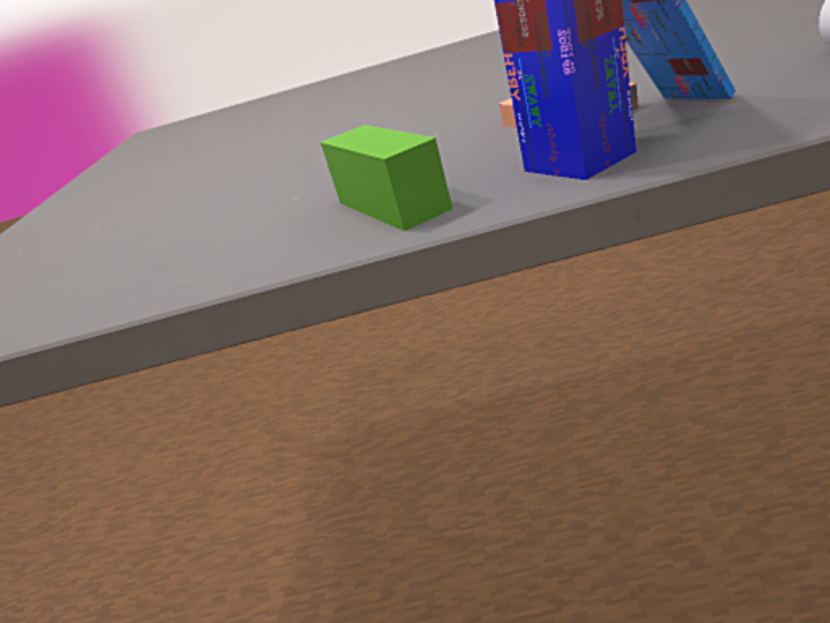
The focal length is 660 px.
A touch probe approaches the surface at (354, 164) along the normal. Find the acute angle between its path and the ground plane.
about 0 degrees
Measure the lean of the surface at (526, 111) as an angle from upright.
about 0 degrees
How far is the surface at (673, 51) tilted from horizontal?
about 55 degrees
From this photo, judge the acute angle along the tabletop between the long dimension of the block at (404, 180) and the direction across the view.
about 60 degrees
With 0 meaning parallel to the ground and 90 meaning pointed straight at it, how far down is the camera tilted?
about 28 degrees
